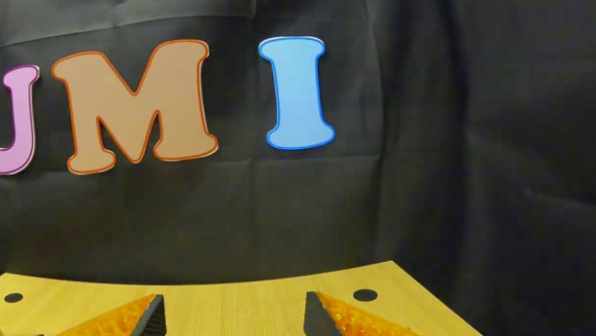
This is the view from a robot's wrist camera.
1. What depth does the camera see point (28, 77) at?
21.4 in
2. is point (350, 32) closer than 44 in to the camera
Return a boolean.
true
3. Point (140, 5) closer than 20 in to the lens? Return a boolean.
false
4. Camera distance of point (42, 323)?
16.7 in
5. Which has the larger depth value, point (55, 14) or point (466, 151)?
point (466, 151)
6. Need depth of point (308, 245) from the camera.
30.5 in
